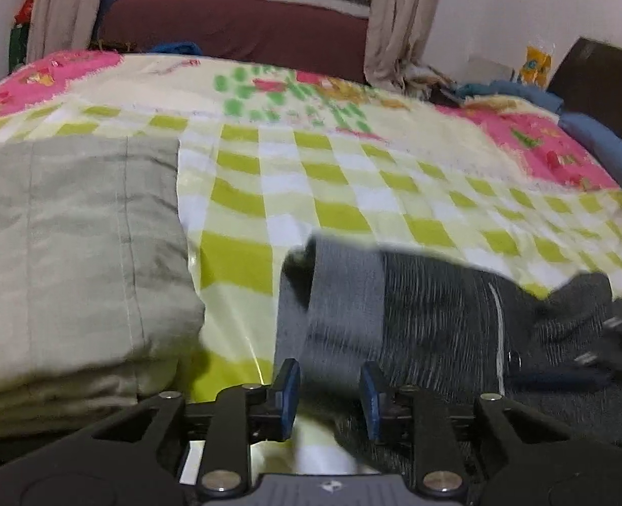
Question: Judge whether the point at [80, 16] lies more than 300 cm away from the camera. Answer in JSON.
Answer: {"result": false}

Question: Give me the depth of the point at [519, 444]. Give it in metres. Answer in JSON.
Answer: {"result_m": 0.063}

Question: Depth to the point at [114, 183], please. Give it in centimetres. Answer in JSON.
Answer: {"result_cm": 19.9}

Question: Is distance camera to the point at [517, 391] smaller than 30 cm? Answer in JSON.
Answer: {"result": true}

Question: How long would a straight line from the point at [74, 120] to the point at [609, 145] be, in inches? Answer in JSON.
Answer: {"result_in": 46.4}

